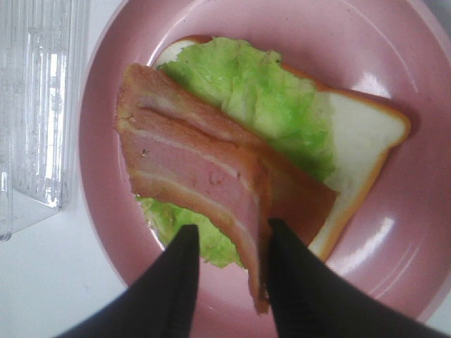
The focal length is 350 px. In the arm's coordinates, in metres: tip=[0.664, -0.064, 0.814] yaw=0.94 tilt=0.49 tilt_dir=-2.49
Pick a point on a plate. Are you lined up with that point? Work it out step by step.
Plate: at (384, 49)
Going straight down, the gripper lands at: (286, 188)
Offset right in the image ≈ 0.040 m
Offset up in the image ≈ 0.067 m
Image right, in the arm's axes = (cos(yaw), sin(yaw)) = (cos(0.94), sin(0.94)) = (0.590, 0.808)
Image up, in the arm's axes = (-sin(yaw), cos(yaw)) = (-0.808, 0.590)
Move = offset right × image right + offset up × image up = 0.040 × (0.590, 0.808) + 0.067 × (-0.808, 0.590) = (-0.031, 0.072) m
New position = tip + move = (0.664, -0.064) + (-0.031, 0.072) = (0.633, 0.008) m
Length of the move = √((-0.031)² + 0.072²) = 0.078 m
Lined up (within 0.02 m)? 0.078 ≥ 0.02, so no
